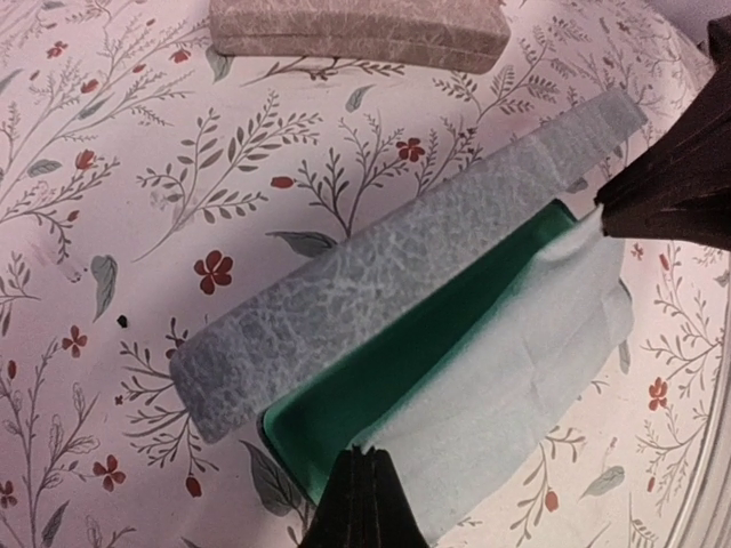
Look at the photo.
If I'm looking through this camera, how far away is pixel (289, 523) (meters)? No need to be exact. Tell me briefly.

It's 0.12m away.

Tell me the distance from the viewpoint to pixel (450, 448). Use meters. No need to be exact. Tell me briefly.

The camera is 0.12m from pixel (450, 448).

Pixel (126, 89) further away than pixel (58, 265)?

yes

